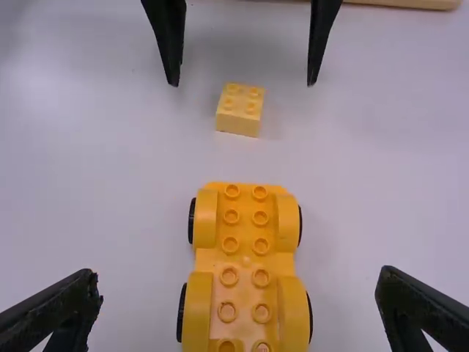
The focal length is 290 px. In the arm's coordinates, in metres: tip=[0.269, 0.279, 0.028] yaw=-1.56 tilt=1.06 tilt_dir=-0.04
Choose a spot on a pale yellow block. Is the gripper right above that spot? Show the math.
Pale yellow block: at (242, 102)
Going straight down, the gripper lands at: (229, 309)
Offset right in the picture ≈ 0.009 m
Offset up in the picture ≈ 0.143 m
Picture right, in the arm's axes = (cos(yaw), sin(yaw)) = (cos(-1.56), sin(-1.56)) = (0.011, -1.000)
Picture up, in the arm's axes = (-sin(yaw), cos(yaw)) = (1.000, 0.011)
Move = offset right × picture right + offset up × picture up = 0.009 × (0.011, -1.000) + 0.143 × (1.000, 0.011) = (0.143, -0.007) m
Target = tip + move = (0.269, 0.279) + (0.143, -0.007) = (0.412, 0.272) m
Length of the move = √(0.143² + (-0.007)²) = 0.143 m
Lined up (within 0.02 m)? 0.143 ≥ 0.02, so no
